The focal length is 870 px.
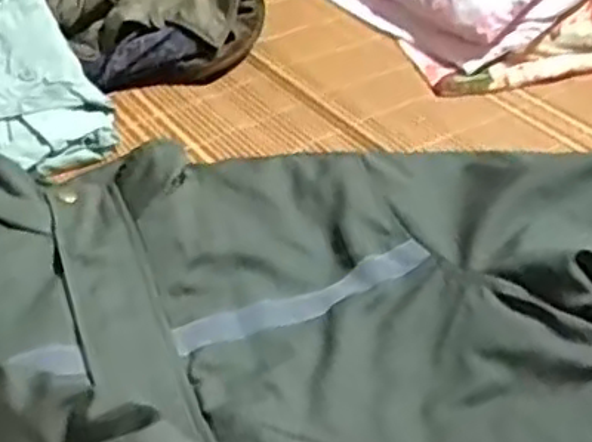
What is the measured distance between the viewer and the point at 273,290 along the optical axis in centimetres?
63.6

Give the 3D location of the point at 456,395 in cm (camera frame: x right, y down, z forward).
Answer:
(10.1, 10.9, 56.2)

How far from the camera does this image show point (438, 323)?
1.975 feet

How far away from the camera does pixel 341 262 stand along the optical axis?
661mm

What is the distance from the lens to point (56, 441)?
466 millimetres

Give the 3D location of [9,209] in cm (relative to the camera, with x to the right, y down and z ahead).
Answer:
(-21.5, -0.9, 65.8)

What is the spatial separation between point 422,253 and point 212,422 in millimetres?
200

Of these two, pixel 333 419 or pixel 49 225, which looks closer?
pixel 333 419

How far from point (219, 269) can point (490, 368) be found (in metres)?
0.20

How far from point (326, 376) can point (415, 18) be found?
0.54m

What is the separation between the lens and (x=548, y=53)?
942 mm

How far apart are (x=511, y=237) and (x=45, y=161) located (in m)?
0.42

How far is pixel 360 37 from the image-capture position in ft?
3.31

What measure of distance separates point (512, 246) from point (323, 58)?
42.8 cm

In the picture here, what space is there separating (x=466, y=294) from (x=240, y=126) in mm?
348

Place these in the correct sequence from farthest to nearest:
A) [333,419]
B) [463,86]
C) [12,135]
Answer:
[463,86]
[12,135]
[333,419]

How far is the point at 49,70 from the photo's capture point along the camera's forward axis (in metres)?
0.84

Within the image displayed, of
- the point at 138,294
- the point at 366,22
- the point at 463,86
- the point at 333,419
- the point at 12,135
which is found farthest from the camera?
the point at 366,22

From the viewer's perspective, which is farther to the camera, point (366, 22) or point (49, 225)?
point (366, 22)

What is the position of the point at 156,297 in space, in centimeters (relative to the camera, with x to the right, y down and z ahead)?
(-9.9, 5.4, 62.2)

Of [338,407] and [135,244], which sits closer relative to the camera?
[338,407]

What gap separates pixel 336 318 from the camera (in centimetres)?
61.3

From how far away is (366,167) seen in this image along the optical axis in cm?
72.9
